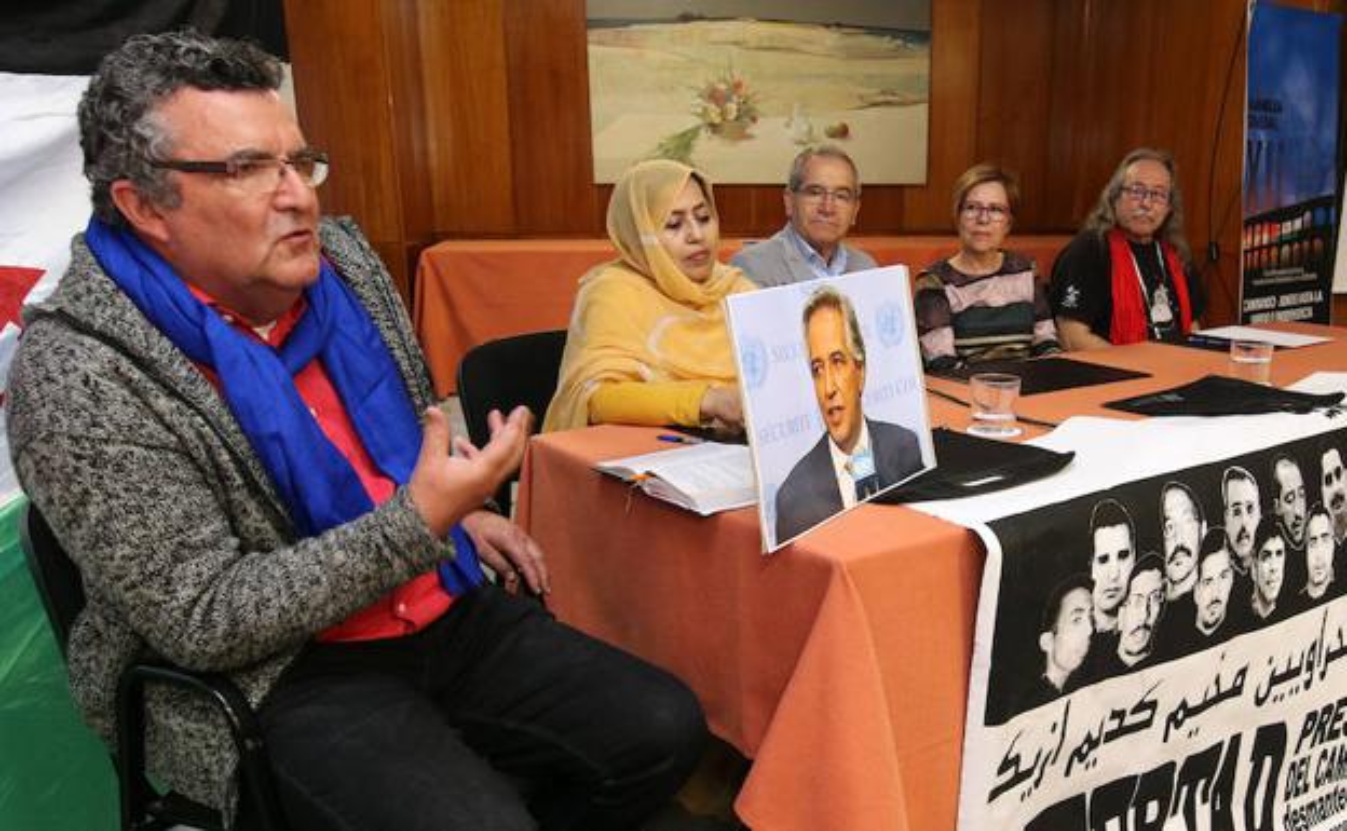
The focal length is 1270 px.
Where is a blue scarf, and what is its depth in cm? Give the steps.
Pixel: (279, 396)
Edges: (93, 219), (478, 564)
Span in the image = √((478 - 93)² + (564 - 219)²) = 517 px
Real span ≈ 53.0 cm
Depth = focal length · real span / span in the image = 1270 · 53.0 / 517 = 130.2 cm
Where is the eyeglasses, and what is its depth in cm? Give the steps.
Pixel: (257, 169)
Edges: (150, 165), (327, 169)
Span in the image = √((327 - 150)² + (169 - 165)²) = 177 px
Real span ≈ 17.7 cm
Depth = focal length · real span / span in the image = 1270 · 17.7 / 177 = 127.0 cm
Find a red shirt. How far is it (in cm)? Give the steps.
Pixel: (378, 488)
Edges: (193, 285), (413, 631)
Span in the image = √((413 - 193)² + (631 - 285)²) = 410 px
Real span ≈ 45.8 cm
Depth = focal length · real span / span in the image = 1270 · 45.8 / 410 = 141.9 cm
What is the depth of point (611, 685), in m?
1.384
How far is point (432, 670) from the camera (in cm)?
141.9
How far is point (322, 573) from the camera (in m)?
1.208
